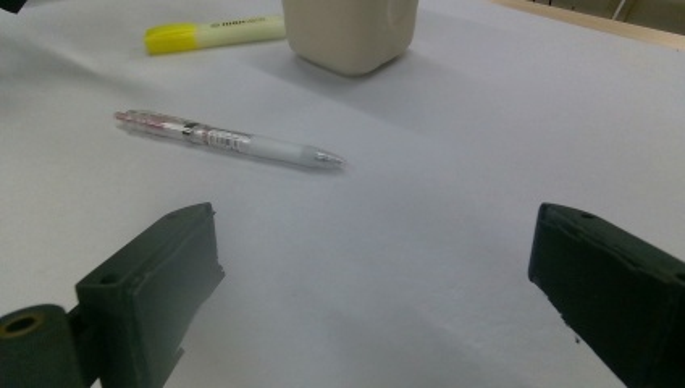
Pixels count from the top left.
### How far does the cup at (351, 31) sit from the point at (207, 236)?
Looks like 7.3 inches.

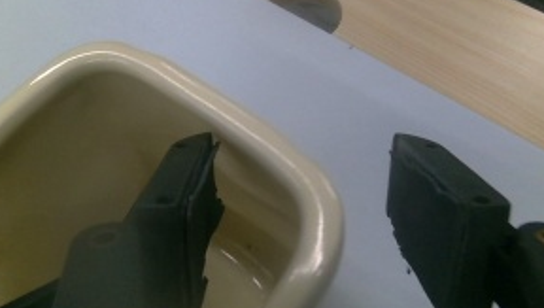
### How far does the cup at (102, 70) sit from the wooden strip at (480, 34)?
Looks like 9.1 inches.

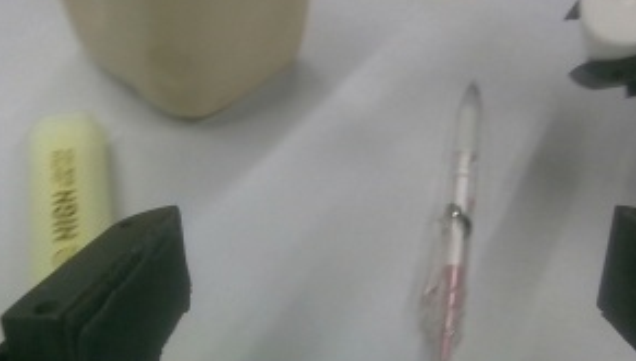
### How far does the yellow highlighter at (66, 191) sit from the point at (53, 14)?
Looks like 4.5 inches.

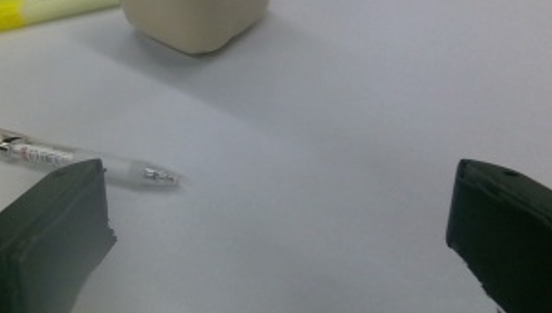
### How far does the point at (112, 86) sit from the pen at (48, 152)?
Looks like 2.4 inches.

